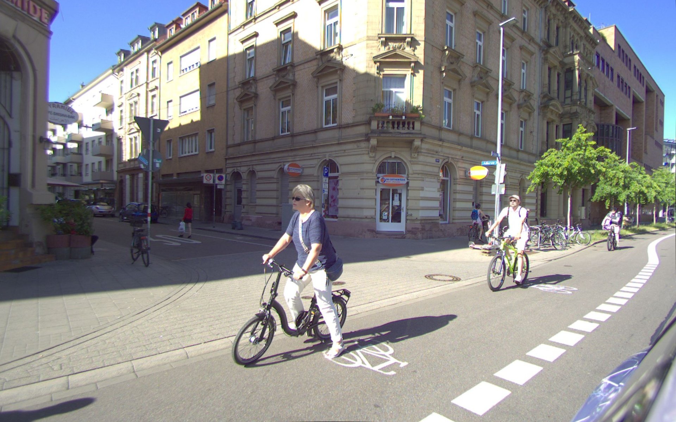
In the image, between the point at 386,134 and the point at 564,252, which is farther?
the point at 386,134

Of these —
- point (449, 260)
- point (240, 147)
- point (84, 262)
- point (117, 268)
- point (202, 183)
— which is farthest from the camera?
point (202, 183)

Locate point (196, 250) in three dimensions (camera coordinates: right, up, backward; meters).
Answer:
(-4.63, -1.43, -11.81)

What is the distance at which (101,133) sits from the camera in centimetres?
4196

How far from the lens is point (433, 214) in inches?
661

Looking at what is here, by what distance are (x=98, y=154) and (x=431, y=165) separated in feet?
128

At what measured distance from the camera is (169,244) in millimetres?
13343

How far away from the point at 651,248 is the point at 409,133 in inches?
448

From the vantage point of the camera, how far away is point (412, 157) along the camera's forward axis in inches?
635

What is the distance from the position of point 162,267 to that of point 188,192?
20407 mm

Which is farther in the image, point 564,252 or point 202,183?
point 202,183

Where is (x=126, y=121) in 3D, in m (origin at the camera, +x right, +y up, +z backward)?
(-21.03, 8.38, -35.58)

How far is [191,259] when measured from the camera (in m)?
10.1

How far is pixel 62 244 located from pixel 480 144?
62.1 feet

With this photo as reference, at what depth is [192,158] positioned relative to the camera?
88.9ft

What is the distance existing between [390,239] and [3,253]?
41.0 ft

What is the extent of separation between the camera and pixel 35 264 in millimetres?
7988

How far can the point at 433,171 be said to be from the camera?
655 inches

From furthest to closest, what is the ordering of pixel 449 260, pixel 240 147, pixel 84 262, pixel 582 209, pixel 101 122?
pixel 101 122 > pixel 582 209 > pixel 240 147 > pixel 449 260 > pixel 84 262

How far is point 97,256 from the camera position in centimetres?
950

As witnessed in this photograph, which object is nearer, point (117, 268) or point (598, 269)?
point (117, 268)

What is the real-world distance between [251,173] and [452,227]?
12.7 meters

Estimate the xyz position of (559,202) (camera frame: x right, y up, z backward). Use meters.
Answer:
(17.31, 0.31, -26.75)
